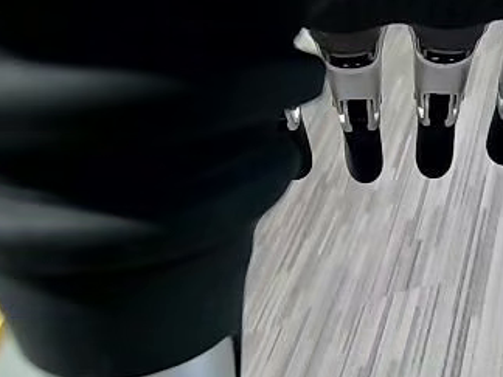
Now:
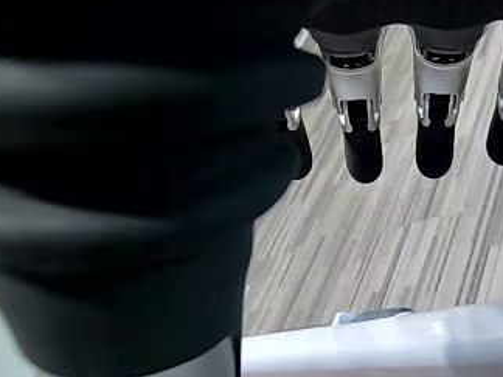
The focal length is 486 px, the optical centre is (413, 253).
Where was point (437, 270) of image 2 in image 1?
[421, 344]
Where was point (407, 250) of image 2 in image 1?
[391, 323]
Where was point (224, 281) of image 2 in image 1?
on the gripper
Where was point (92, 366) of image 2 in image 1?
on the gripper
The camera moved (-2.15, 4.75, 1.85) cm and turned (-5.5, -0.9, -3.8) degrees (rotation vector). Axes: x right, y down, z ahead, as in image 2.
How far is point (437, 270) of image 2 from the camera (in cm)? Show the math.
Match in image 1: (421, 344)
Lens distortion: small
Without the rotation = (421, 344) rotated by (5.5, 0.9, 3.8) degrees = (424, 297)
Parallax in y = 297 − 270 = 27 px
Pixels from centre = 297 − 253 = 44 px
Depth = (focal length × move down − pixels from centre × move ahead) ÷ parallax = (486 × 4.75 − 44 × 1.85) ÷ 27 = (2308.5 − 81.4) ÷ 27 = 2227.1 ÷ 27 = 82.5 cm
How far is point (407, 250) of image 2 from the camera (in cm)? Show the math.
Match in image 1: (391, 323)
Lens distortion: small
Without the rotation = (391, 323) rotated by (5.5, 0.9, 3.8) degrees = (396, 275)
Parallax in y = 275 − 250 = 25 px
Pixels from centre = 275 − 253 = 22 px
Depth = (focal length × move down − pixels from centre × move ahead) ÷ parallax = (486 × 4.75 − 22 × 1.85) ÷ 25 = (2308.5 − 40.7) ÷ 25 = 2267.8 ÷ 25 = 90.7 cm
